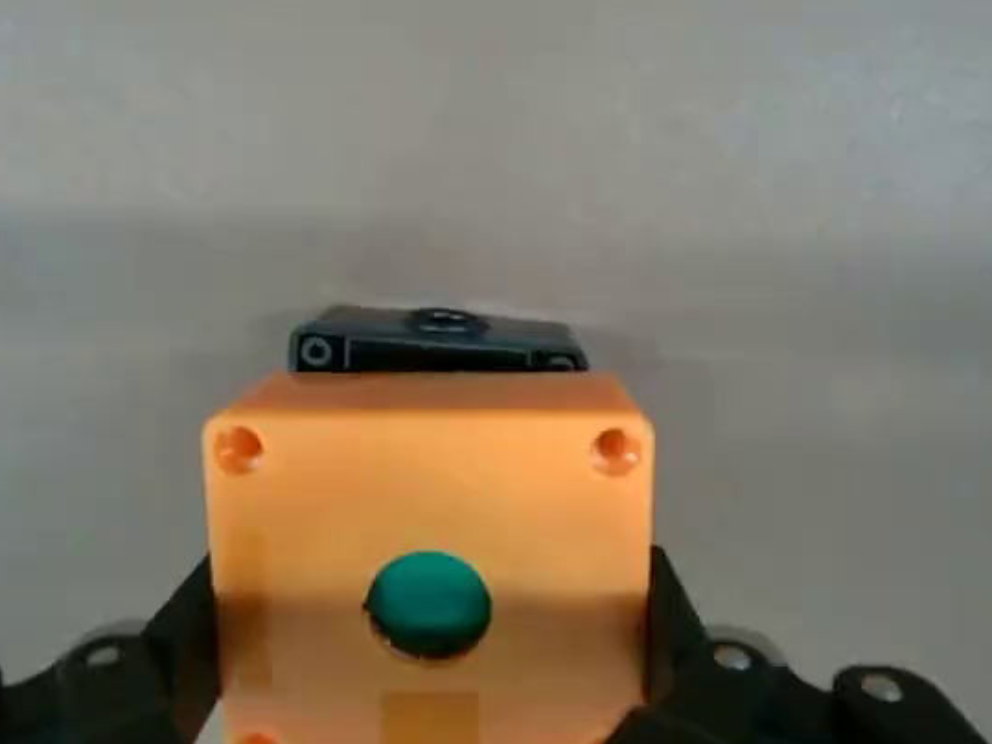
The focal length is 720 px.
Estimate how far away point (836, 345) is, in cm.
19.6
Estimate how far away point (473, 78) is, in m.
0.184
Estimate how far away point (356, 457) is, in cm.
12.0
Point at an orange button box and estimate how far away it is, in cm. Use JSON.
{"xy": [429, 505], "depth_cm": 12.2}
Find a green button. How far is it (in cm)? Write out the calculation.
Position in the image: (429, 599)
Edges: (376, 577), (485, 632)
Size in the image = √((485 - 376)² + (632 - 577)²) = 122 px
Actual size ≈ 2.2 cm
Depth = focal length × actual size / size in the image = 720 × 2.2 / 122 = 13.0 cm
